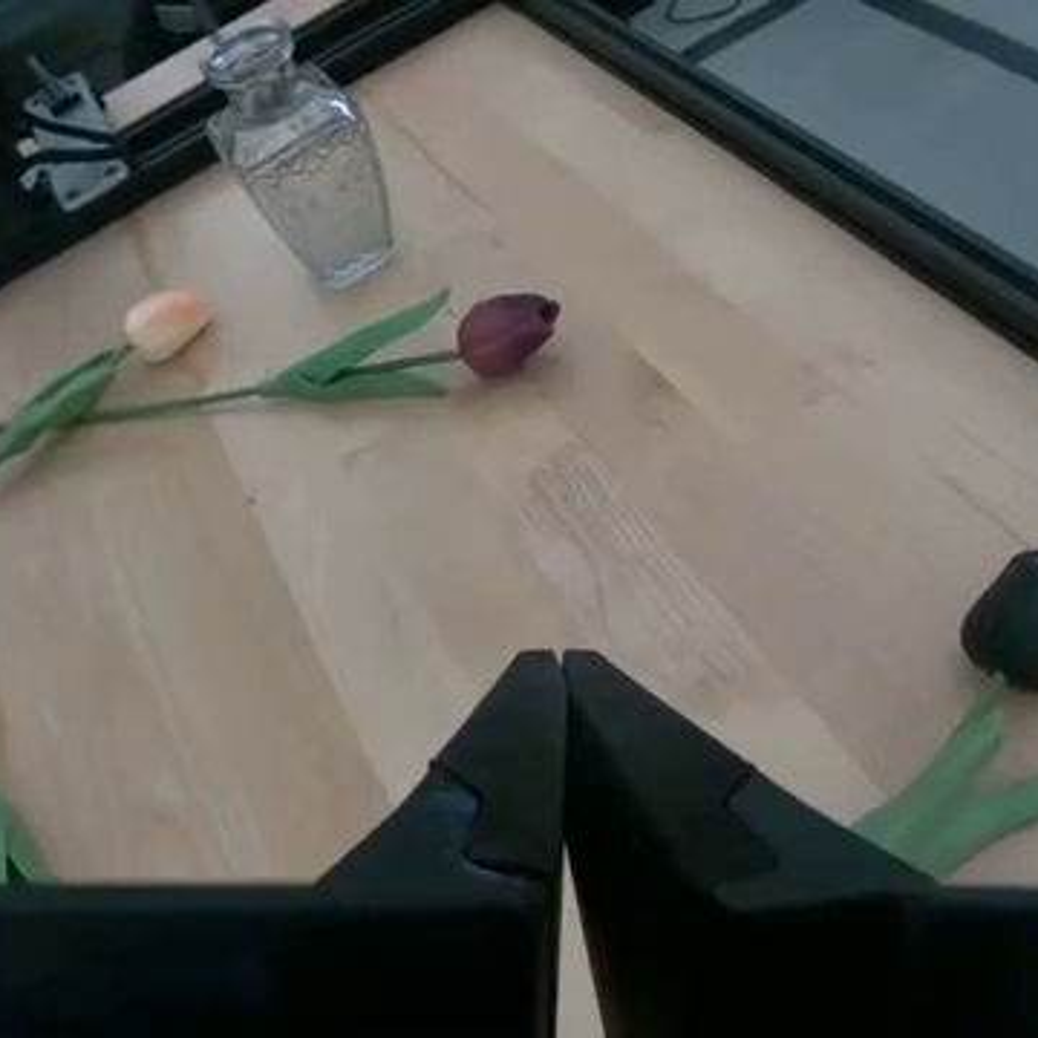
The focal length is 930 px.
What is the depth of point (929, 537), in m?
0.331
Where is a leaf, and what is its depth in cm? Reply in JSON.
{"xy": [330, 361], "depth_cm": 45.1}
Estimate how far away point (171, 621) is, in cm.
41.4
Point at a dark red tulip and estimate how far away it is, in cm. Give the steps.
Pixel: (508, 327)
Endpoints: (459, 337), (552, 337)
Size in pixels = 552 - 459 = 93 px
Actual size ~ 4.2 cm
Depth = focal length * actual size / size in pixels = 930 * 4.2 / 93 = 42.0 cm
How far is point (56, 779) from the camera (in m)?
0.384
